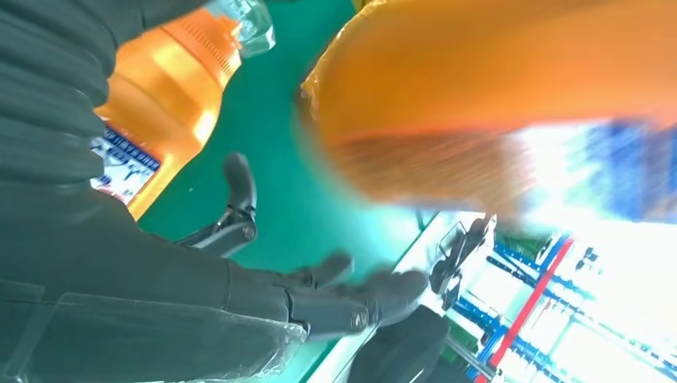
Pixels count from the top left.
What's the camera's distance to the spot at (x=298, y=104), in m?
0.353 metres
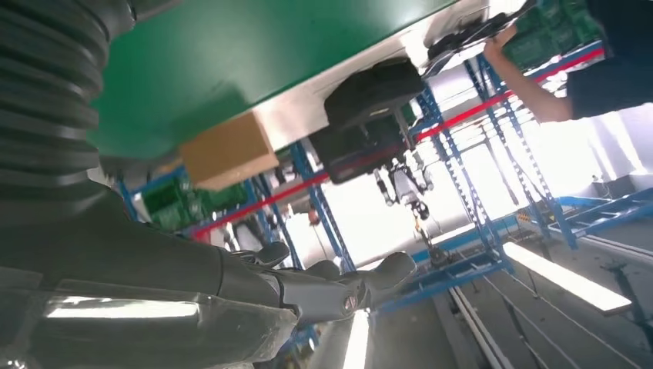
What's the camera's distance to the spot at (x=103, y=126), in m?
0.623 metres
